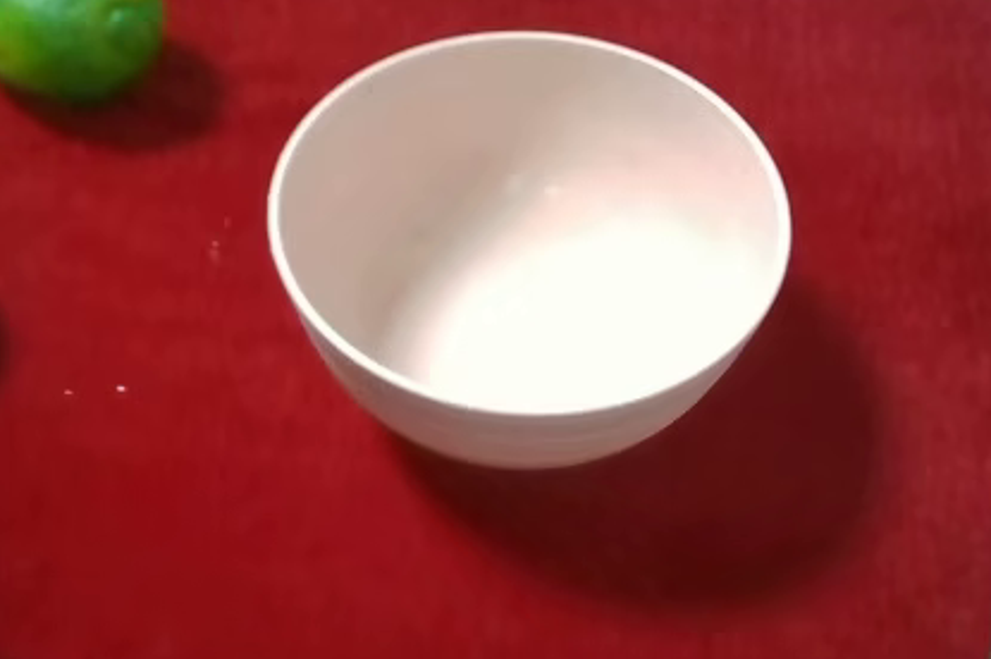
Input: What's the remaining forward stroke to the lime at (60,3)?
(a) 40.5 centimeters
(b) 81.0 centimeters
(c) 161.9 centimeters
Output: (a)
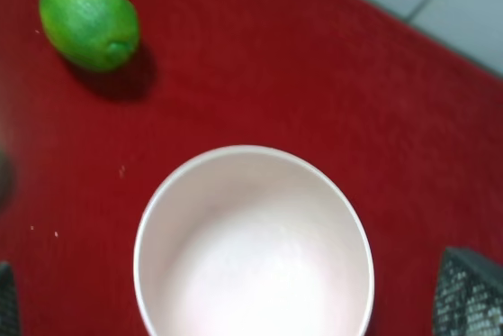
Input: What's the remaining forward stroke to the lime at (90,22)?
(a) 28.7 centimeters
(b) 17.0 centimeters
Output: (a)
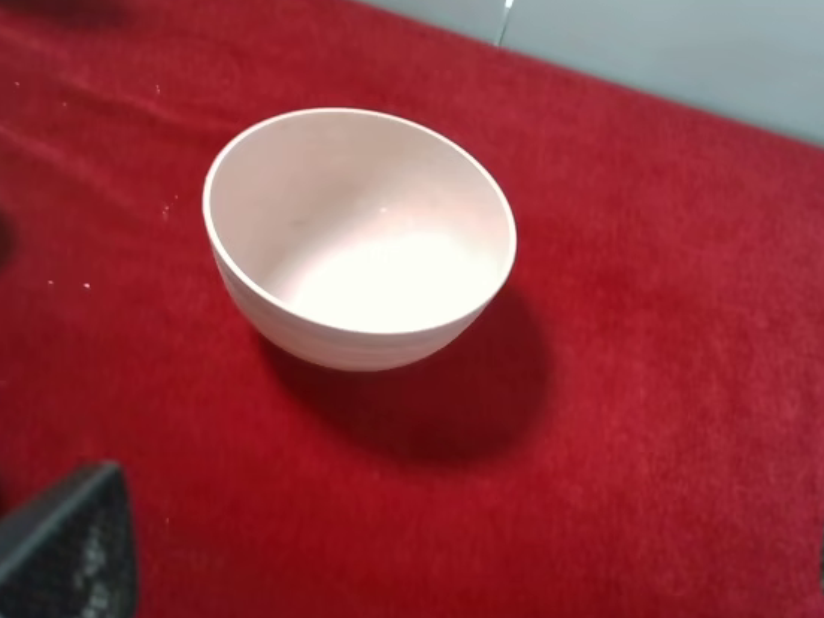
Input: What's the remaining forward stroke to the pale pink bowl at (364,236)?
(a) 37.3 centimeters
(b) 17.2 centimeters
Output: (a)
